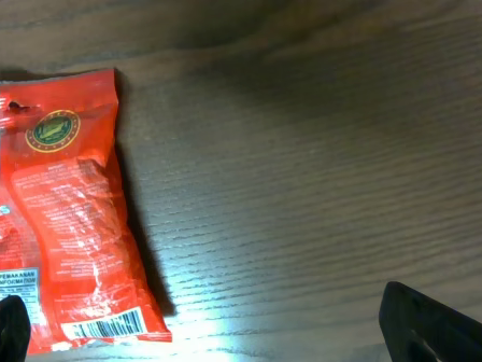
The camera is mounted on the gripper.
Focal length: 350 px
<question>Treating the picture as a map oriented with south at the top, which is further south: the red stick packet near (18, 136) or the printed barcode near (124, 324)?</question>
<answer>the red stick packet</answer>
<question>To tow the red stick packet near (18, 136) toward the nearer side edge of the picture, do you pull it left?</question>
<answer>yes</answer>
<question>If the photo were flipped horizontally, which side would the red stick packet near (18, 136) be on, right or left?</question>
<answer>right</answer>
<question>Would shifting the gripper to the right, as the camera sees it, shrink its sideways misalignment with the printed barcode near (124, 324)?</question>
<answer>no</answer>
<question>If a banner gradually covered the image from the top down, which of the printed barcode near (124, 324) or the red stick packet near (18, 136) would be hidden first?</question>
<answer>the red stick packet</answer>
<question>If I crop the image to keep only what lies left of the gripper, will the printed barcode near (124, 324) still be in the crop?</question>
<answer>yes</answer>
